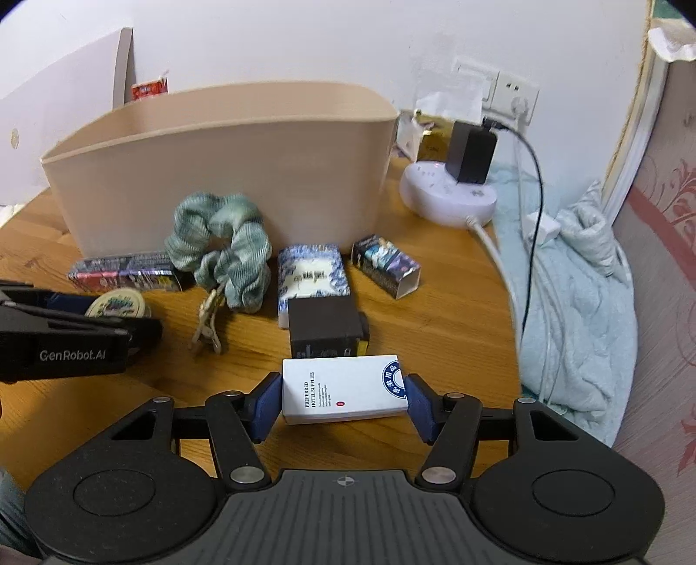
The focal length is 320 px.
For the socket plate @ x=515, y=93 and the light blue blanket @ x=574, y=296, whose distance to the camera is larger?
socket plate
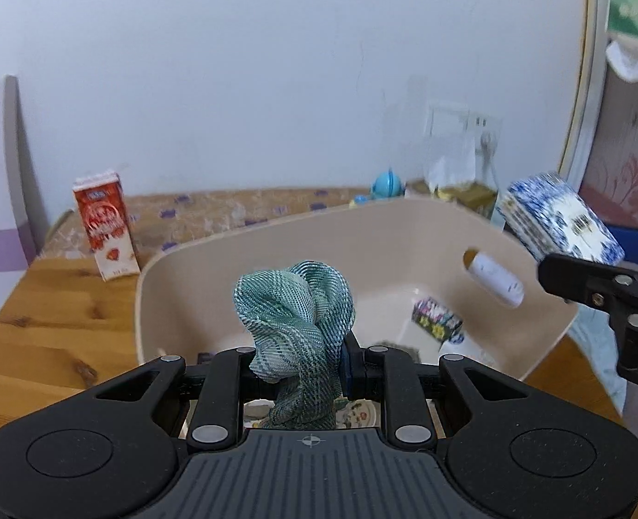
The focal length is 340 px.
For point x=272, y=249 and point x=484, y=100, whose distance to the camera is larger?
point x=484, y=100
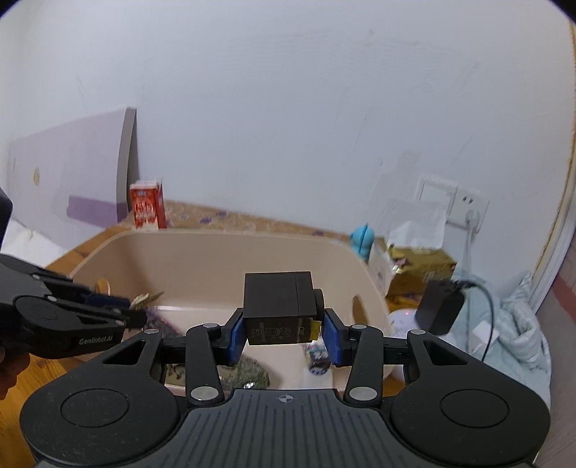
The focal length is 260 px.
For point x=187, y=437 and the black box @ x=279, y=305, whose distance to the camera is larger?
black box @ x=279, y=305
